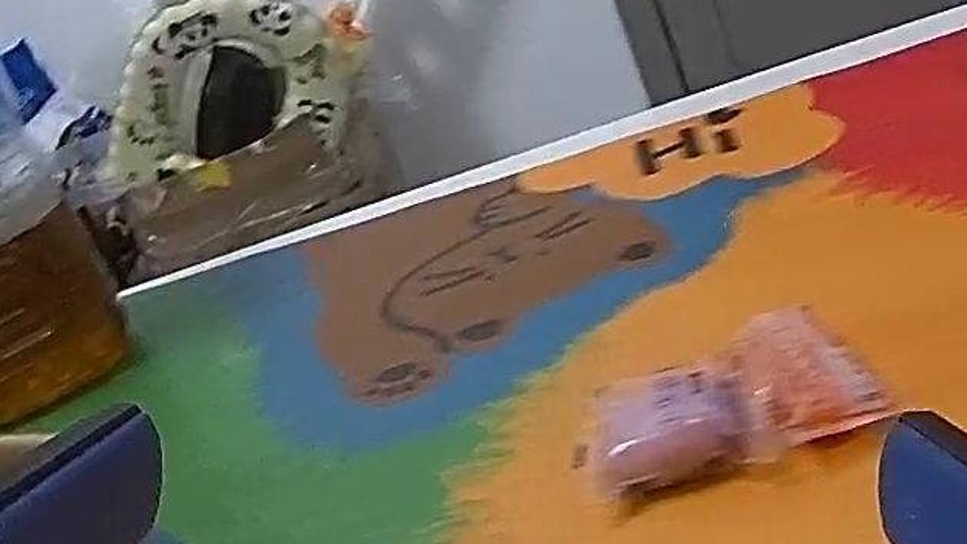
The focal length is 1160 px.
Facing the same way as the lens, would the orange-red packet near [807, 376] be off to your left or right?
right

Should the camera swing right or left to carry the orange-red packet near [807, 376] away from the centre of the view?
left

